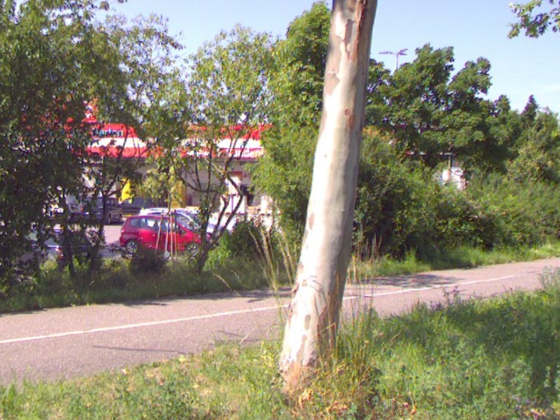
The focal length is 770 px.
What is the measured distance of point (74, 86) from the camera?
501 inches

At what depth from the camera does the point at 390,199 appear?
65.9ft

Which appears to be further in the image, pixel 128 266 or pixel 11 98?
pixel 128 266

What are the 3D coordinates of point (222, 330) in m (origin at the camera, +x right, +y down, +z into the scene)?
(-0.67, 1.33, 8.93)

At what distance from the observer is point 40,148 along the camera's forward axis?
11698 mm

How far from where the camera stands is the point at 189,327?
356 inches

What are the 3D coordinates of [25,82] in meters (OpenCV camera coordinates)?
(-3.80, -1.85, 11.13)

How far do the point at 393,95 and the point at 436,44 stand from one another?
11.9ft

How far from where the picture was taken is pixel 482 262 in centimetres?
2245

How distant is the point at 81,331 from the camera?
27.7ft

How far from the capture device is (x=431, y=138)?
116ft

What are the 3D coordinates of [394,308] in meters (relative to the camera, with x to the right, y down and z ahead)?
(1.56, 1.35, 11.56)

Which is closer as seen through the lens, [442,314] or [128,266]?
[442,314]

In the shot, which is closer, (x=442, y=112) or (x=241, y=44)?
(x=241, y=44)

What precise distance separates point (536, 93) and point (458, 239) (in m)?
45.2

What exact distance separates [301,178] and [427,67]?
1960cm

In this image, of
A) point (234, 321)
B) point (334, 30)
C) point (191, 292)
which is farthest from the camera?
point (191, 292)

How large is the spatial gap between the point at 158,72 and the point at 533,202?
1966 centimetres

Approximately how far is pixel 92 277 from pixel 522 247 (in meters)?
16.7

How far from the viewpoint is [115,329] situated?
8667 millimetres

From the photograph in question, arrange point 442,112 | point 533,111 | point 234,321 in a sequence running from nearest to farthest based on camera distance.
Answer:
1. point 234,321
2. point 442,112
3. point 533,111

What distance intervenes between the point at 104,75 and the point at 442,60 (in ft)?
85.4

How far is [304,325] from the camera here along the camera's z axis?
9.47 metres
